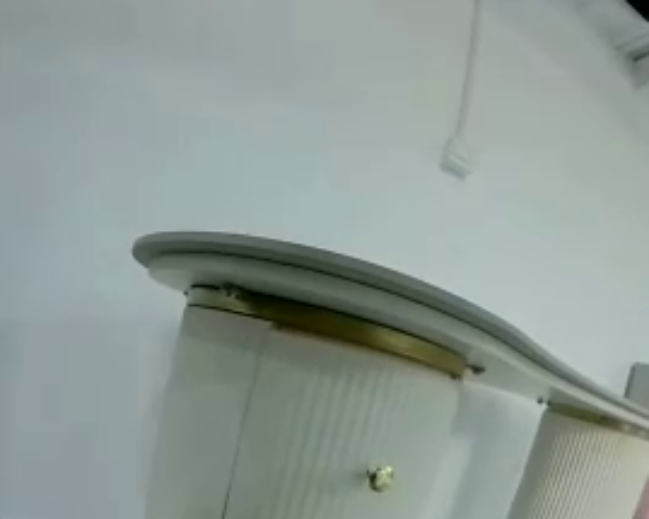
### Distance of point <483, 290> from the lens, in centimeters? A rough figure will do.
Point <483, 290> sits about 101cm away.

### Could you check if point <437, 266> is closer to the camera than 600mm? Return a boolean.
false

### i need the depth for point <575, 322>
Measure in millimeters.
Roughly 1127mm.

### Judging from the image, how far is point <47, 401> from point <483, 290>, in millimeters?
It comes to 1144mm.

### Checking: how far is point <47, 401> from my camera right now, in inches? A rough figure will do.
25in, roughly.

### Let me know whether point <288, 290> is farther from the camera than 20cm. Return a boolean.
true

